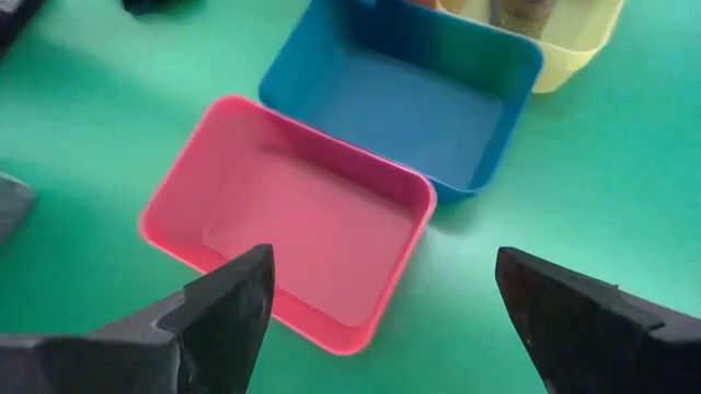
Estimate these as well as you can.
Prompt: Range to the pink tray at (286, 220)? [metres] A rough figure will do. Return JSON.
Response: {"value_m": 0.31}

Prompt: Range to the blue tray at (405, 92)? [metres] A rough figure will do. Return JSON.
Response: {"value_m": 0.33}

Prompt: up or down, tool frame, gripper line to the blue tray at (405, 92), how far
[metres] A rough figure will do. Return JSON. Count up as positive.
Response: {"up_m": 0.03}

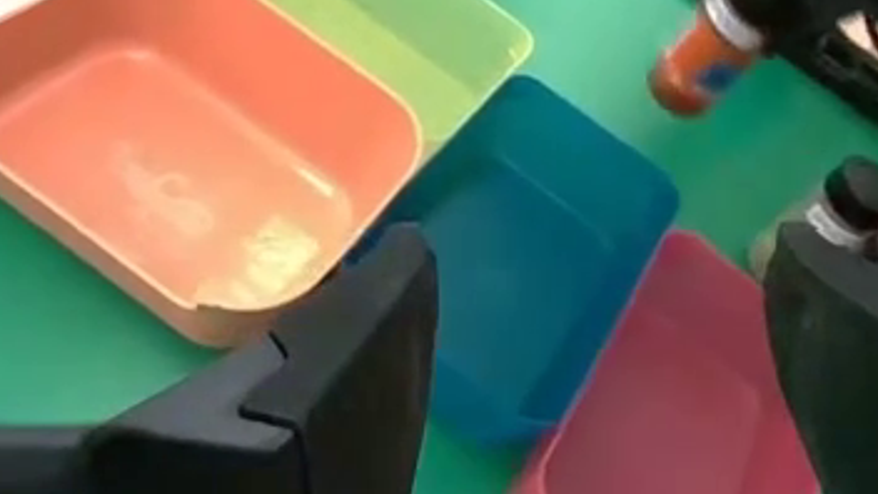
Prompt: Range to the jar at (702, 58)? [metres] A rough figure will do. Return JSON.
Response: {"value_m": 0.45}

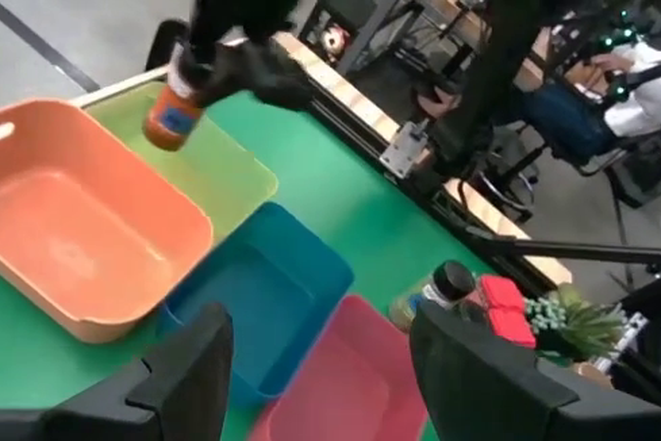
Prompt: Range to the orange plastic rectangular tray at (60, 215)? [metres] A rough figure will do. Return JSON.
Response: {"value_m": 0.42}

